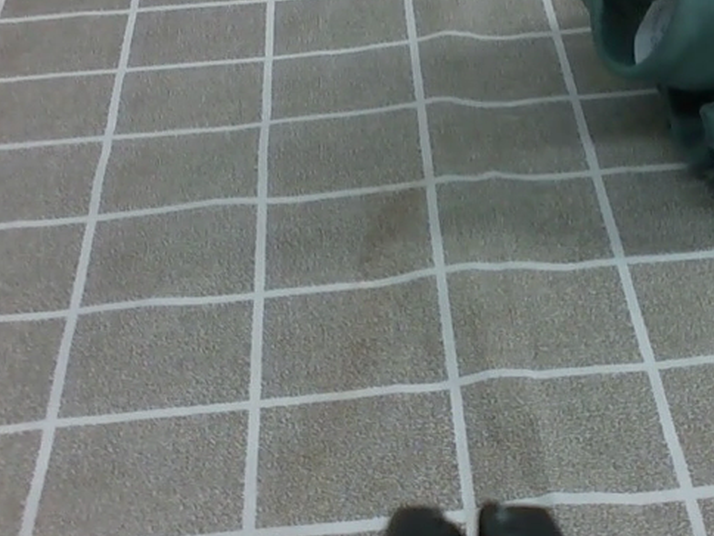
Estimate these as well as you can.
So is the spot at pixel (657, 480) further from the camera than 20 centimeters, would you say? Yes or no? yes
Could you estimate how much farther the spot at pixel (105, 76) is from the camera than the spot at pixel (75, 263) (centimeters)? 7.4
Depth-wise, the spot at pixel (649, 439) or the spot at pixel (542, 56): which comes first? spot at pixel (649, 439)
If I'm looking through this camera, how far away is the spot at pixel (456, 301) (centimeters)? 34.2
